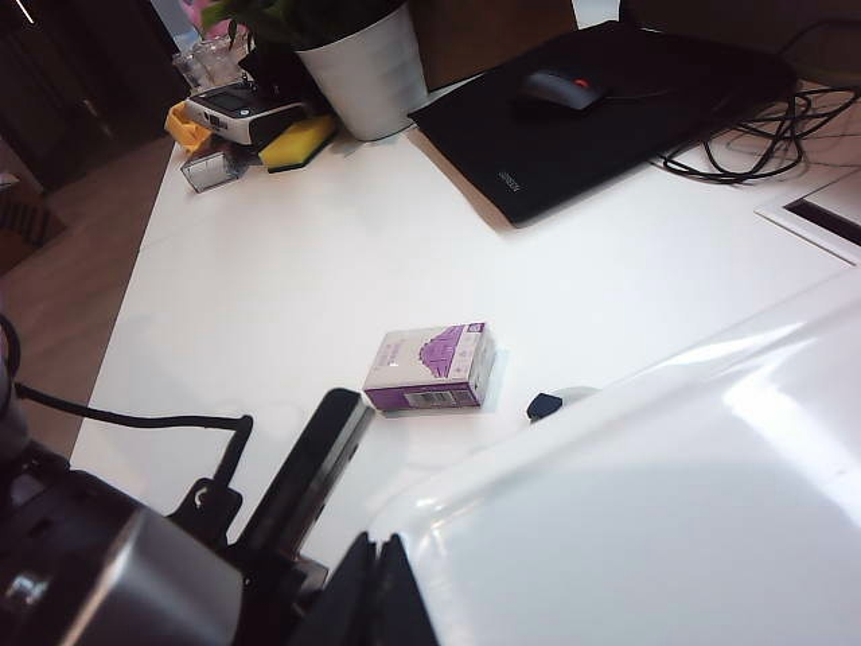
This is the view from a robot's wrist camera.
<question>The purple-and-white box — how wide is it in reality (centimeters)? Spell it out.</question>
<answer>Five centimetres.</answer>
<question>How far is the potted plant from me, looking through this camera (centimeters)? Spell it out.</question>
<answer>Seventy-seven centimetres.</answer>
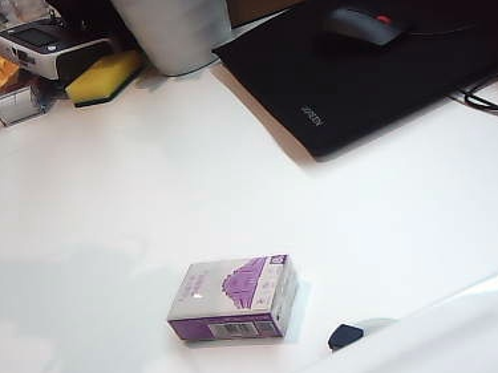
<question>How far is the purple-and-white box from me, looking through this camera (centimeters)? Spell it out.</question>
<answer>Thirty-nine centimetres.</answer>
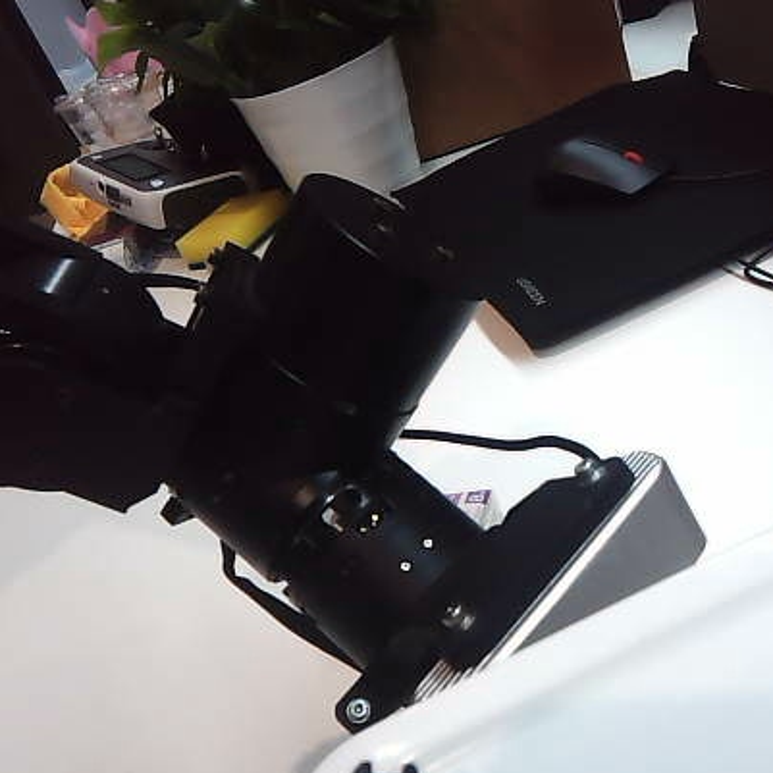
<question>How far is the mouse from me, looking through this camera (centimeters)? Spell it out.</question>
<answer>Sixty-five centimetres.</answer>
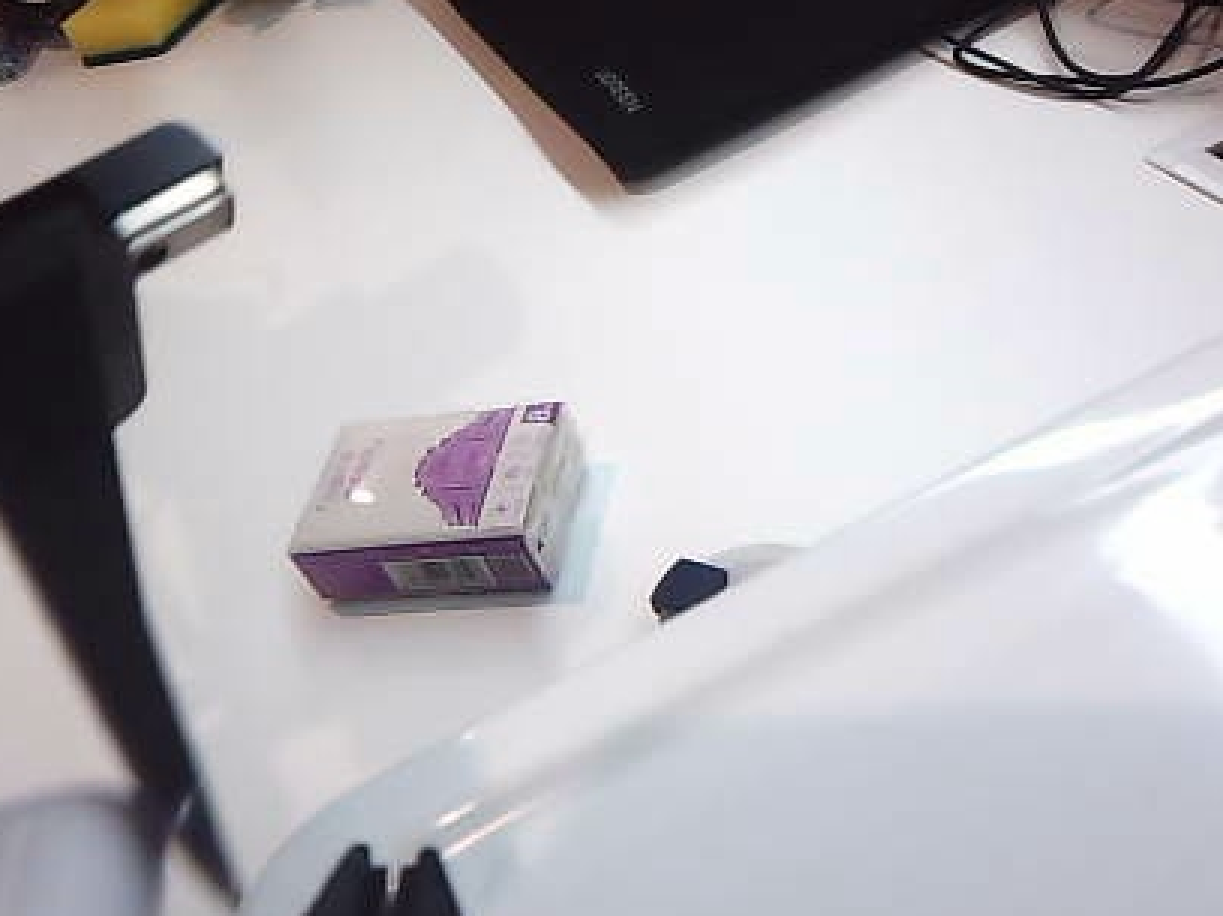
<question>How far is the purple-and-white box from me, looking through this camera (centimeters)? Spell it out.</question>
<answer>Thirty-nine centimetres.</answer>
